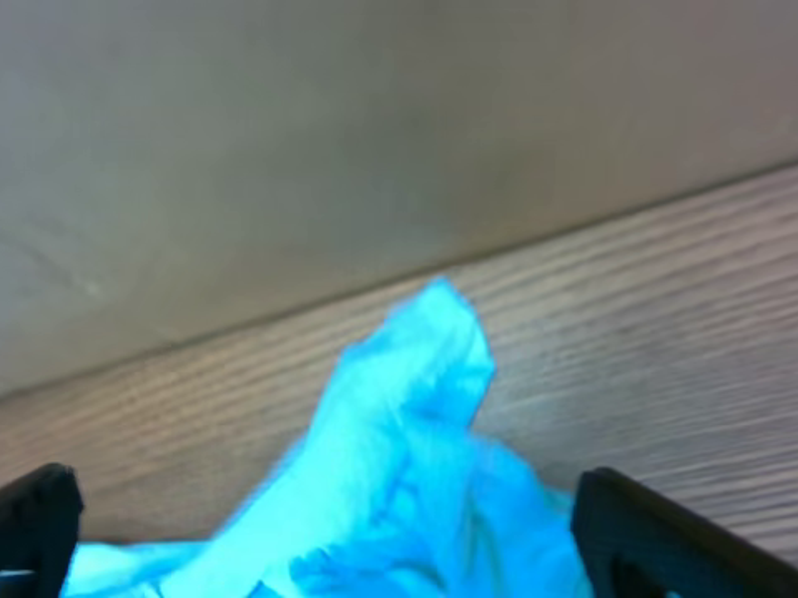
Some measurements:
Please report the distance between the fingertips and the blue cloth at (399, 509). I need it in cm.
Answer:
18.6 cm.
